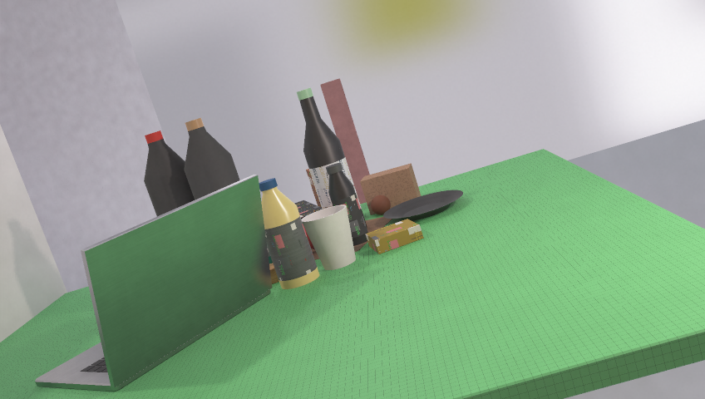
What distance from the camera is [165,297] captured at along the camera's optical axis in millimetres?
1017

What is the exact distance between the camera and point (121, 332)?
3.159 feet

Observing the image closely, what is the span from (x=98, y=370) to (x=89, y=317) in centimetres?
44.6

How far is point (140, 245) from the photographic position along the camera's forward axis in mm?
970

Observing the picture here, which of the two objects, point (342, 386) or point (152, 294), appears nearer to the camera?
point (342, 386)

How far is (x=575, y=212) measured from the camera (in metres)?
1.121

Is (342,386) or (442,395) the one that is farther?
(342,386)

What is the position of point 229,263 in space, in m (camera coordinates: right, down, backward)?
(-0.191, 0.099, -1.116)

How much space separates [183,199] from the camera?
1.315 metres

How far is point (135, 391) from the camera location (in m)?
0.946

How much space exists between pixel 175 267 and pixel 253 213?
0.565 feet

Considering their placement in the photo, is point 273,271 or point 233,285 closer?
point 233,285

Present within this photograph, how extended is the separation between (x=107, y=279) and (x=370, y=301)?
1.154ft

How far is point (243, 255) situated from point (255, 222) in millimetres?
57

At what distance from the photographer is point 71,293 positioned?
1.766 meters

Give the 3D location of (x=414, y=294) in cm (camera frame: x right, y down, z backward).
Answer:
(8.4, 12.9, -98.0)

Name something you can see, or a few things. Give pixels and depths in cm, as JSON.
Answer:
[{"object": "plate", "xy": [423, 205], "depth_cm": 148.2}, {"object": "box", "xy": [391, 185], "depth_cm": 155.2}, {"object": "cup", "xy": [331, 236], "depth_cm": 121.2}]

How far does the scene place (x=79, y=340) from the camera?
1301mm
